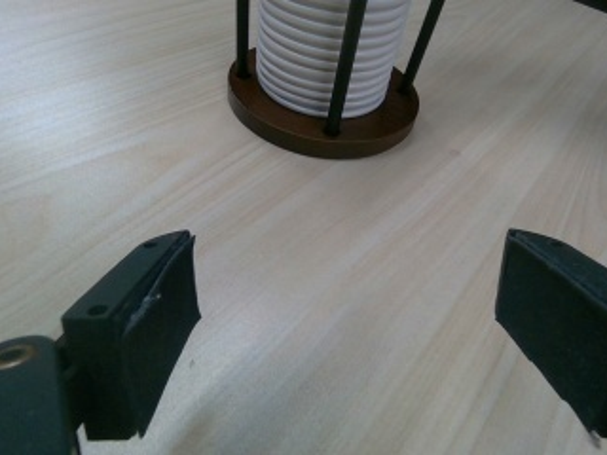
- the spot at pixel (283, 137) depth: 19.8 cm.
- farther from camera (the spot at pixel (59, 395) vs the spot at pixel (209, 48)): The spot at pixel (209, 48).
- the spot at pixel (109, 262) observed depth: 14.5 cm.
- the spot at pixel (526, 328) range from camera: 8.4 cm.
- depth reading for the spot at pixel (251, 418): 11.8 cm.
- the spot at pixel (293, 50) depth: 18.5 cm.
